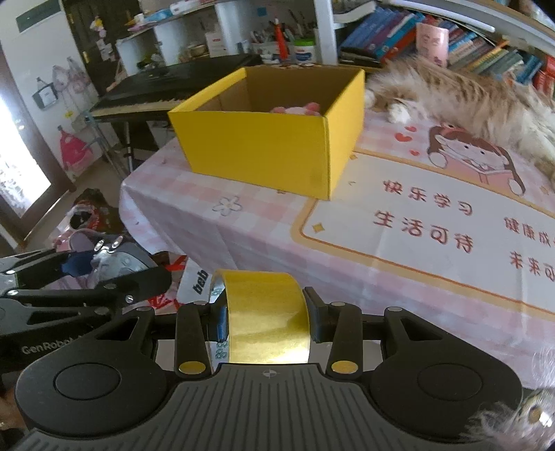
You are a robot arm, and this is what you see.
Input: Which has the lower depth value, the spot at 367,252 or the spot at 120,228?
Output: the spot at 367,252
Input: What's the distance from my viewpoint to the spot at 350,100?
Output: approximately 30.2 cm
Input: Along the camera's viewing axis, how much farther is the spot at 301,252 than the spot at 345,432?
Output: approximately 24.5 cm
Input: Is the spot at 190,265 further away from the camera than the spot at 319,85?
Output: yep
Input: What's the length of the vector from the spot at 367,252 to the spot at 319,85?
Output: approximately 30.7 cm
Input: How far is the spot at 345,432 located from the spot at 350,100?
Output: approximately 35.2 cm
